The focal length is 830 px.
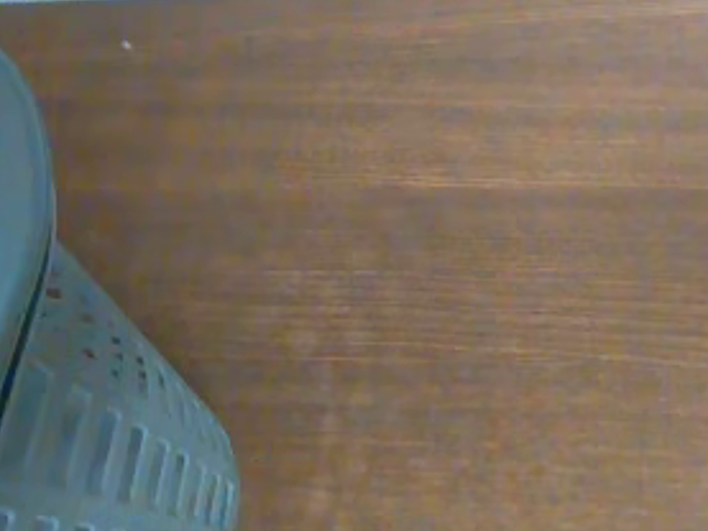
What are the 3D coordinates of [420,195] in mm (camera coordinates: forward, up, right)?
(494, 41, 40)

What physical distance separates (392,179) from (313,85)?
0.090m

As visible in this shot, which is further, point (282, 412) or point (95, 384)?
point (282, 412)

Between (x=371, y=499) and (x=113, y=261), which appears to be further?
(x=113, y=261)

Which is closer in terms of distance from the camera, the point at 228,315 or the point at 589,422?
the point at 589,422

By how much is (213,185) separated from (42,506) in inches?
12.62

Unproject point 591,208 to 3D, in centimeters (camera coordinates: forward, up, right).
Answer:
(46.4, 3.3, 13.5)

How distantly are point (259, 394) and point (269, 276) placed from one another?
0.233 feet

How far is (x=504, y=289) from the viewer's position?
1.499ft

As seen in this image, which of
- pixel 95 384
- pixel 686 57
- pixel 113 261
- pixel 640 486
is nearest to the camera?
pixel 95 384

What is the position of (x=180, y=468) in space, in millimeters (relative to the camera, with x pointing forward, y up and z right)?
(342, -83, -70)

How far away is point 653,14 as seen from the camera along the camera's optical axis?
0.506 meters

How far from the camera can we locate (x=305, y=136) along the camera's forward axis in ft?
1.739

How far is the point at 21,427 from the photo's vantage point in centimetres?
21.7

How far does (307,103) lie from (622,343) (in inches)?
9.80

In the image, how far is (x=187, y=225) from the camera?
524mm

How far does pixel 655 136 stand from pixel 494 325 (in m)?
0.148

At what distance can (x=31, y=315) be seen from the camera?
7.26 inches

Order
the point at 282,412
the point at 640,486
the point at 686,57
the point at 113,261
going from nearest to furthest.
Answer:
the point at 640,486
the point at 282,412
the point at 686,57
the point at 113,261

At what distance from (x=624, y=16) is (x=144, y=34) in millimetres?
321

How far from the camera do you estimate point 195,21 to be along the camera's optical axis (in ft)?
1.932

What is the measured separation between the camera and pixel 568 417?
1.375 feet

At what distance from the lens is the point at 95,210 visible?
0.545 metres
